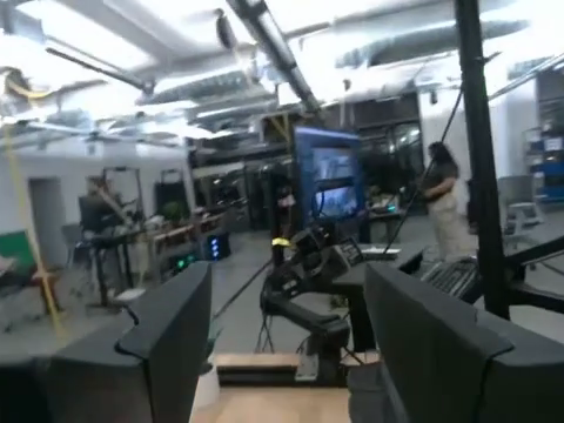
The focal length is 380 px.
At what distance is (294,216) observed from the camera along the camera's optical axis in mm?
1291

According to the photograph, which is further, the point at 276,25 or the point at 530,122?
the point at 530,122

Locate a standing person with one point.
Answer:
[438, 195]

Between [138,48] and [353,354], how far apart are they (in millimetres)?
4274

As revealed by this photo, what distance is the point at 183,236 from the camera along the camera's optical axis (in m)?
5.115

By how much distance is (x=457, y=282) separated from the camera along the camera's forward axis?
4.103 feet

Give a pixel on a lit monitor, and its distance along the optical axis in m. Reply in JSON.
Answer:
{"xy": [327, 176], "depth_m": 1.501}

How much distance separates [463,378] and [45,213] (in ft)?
19.058

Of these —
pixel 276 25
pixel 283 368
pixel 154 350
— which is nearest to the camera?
pixel 154 350

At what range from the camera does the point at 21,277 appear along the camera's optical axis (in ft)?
13.960

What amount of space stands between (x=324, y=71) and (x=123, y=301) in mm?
3730

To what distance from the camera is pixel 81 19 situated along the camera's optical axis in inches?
135.45

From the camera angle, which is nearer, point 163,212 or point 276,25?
point 276,25

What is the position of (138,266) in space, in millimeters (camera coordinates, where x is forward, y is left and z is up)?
(4566, 1778, -673)

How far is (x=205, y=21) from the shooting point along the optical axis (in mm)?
3868

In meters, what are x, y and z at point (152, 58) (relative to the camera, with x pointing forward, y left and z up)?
(4.474, 1.566, 1.845)

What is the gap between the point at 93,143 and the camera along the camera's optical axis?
5151 millimetres

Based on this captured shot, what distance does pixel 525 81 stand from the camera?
15.575 ft

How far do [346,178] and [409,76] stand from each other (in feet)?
12.879
